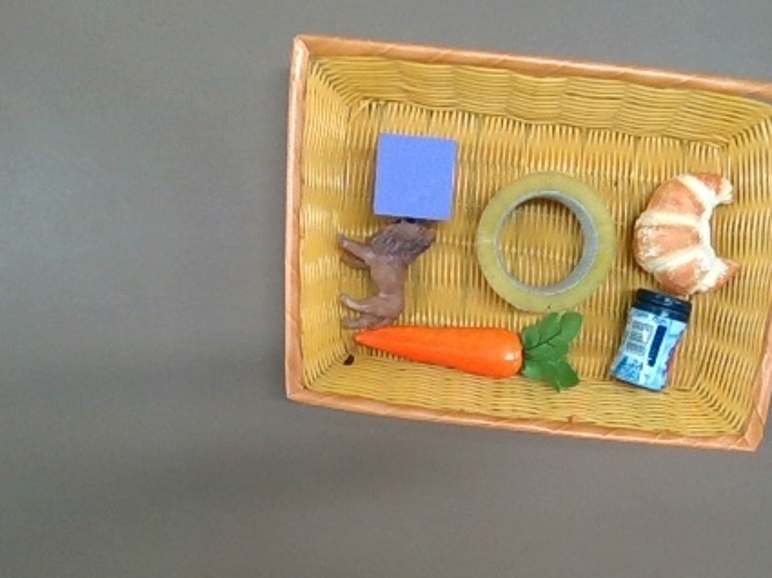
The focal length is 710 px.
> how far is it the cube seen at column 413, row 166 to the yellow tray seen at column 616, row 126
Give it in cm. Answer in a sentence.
As the crow flies, the cube seen at column 413, row 166 to the yellow tray seen at column 616, row 126 is 17.7cm.
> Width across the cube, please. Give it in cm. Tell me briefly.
Edge to edge, the cube spans 5.8cm.
